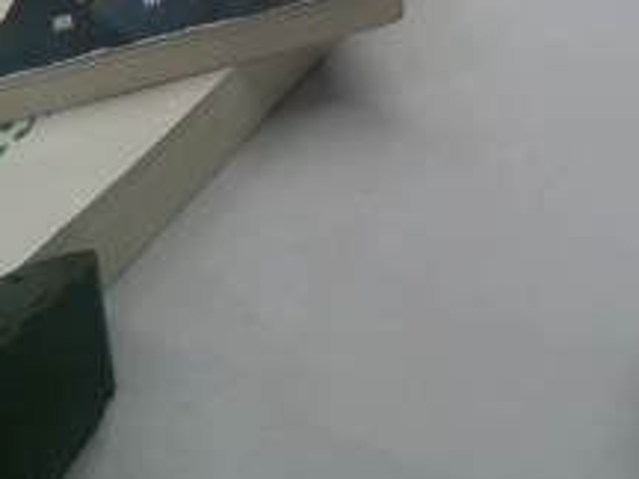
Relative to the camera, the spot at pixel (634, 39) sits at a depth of 4.8 inches.
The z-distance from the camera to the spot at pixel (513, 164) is 4.4 inches.
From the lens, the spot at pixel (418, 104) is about 4.7 inches away.
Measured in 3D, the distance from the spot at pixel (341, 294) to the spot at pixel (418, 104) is 1.6 inches.
